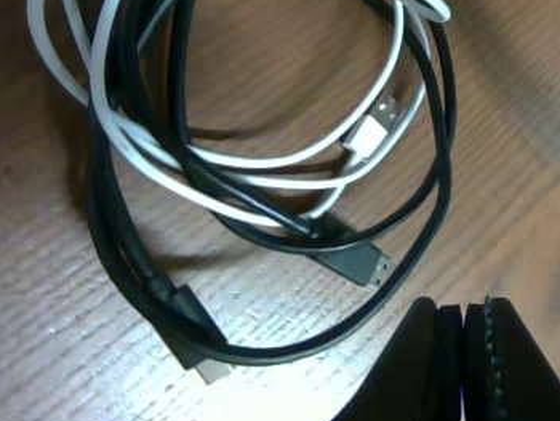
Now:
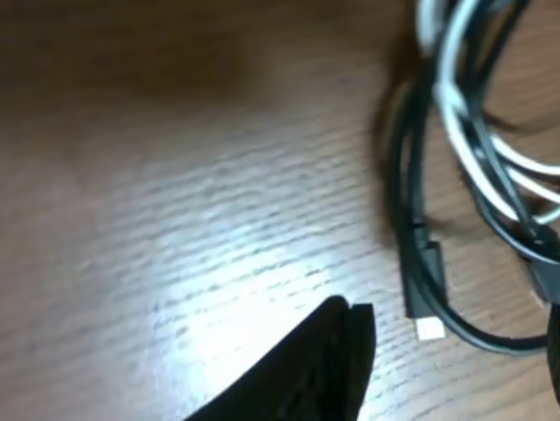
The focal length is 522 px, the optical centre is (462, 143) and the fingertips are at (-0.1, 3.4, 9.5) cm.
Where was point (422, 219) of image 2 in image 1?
[161, 268]
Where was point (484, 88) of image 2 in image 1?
[176, 117]
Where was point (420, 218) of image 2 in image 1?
[153, 269]
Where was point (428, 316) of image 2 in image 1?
[200, 361]
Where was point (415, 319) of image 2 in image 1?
[194, 369]
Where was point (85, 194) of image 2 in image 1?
out of view
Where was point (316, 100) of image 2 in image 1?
out of view
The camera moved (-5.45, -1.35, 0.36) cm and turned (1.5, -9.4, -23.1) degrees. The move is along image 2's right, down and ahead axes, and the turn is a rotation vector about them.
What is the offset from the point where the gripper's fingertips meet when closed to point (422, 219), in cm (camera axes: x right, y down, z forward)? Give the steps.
Same point in image 1: (161, 268)
Lens distortion: small
With the camera's turn undone = (161, 268) rotated by (-1.5, 9.4, 23.1) degrees = (239, 169)
Shift in x = 239 − 422 = -183 px
Pixels from centre = 239 − 462 = -223 px
Depth = (focal length × move right − pixels from centre × move ahead) / shift = (522 × (-5.45) − (-223) × 0.36) / (-183) = (-2844.9 − (-80.28)) / (-183) = -2764.62 / (-183) = 15.1 cm
Right of the camera = (x − centre x) × depth / focal length = (422 − 462) × 15.1 / 522 = -1.2 cm
Down from the camera = (y − centre y) × depth / focal length = (219 − 143) × 15.1 / 522 = 2.2 cm
From the fingertips = (right, down, depth) − fingertips = (-1.2, 2.2, 15.1) − (-0.1, 3.4, 9.5) = (-1.1, -1.2, 5.6) cm
Between the fingers? no
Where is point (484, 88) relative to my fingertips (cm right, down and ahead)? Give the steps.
Same point in image 1: (176, 117)
Lens distortion: small
With the camera's turn undone = (176, 117) rotated by (-1.5, 9.4, 23.1) degrees = (305, 46)
Shift in x = 305 − 484 = -179 px
Pixels from centre = 305 − 462 = -157 px
Depth = (focal length × move right − pixels from centre × move ahead) / shift = (522 × (-5.45) − (-157) × 0.36) / (-179) = (-2844.9 − (-56.52)) / (-179) = -2788.38 / (-179) = 15.6 cm
Right of the camera = (x − centre x) × depth / focal length = (484 − 462) × 15.6 / 522 = 0.7 cm
Down from the camera = (y − centre y) × depth / focal length = (88 − 143) × 15.6 / 522 = -1.6 cm
From the fingertips = (right, down, depth) − fingertips = (0.7, -1.6, 15.6) − (-0.1, 3.4, 9.5) = (0.8, -5.0, 6.1) cm
Between the fingers? no
